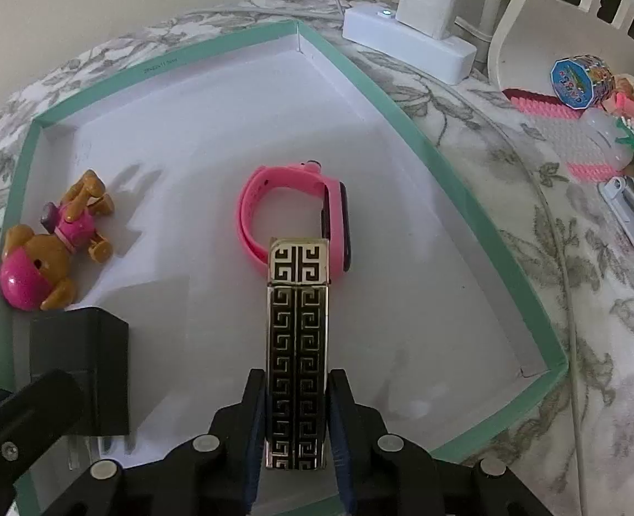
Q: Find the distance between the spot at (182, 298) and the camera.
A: around 14.4 cm
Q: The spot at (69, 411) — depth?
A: around 7.8 cm
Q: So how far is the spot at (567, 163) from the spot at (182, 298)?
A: around 29.9 cm
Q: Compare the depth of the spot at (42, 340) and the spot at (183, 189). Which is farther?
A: the spot at (183, 189)
